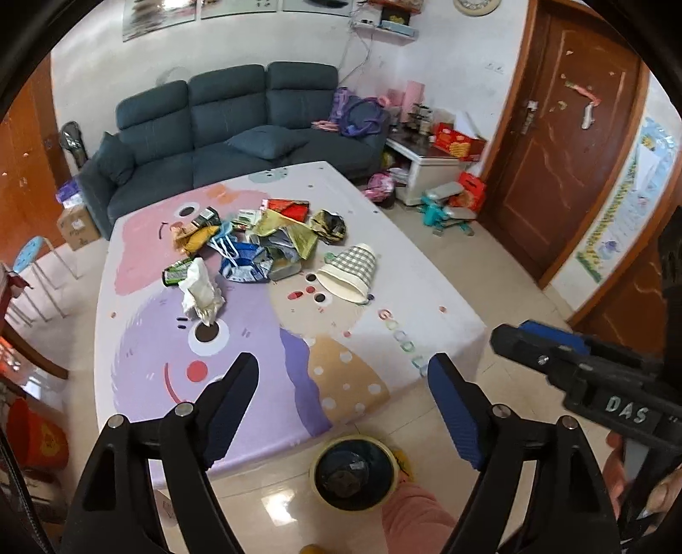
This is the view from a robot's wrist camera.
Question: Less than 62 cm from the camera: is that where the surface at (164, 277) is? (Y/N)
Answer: Y

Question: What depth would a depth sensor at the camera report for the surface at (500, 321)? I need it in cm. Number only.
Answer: 124.2

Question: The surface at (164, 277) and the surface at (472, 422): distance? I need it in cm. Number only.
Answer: 45.5

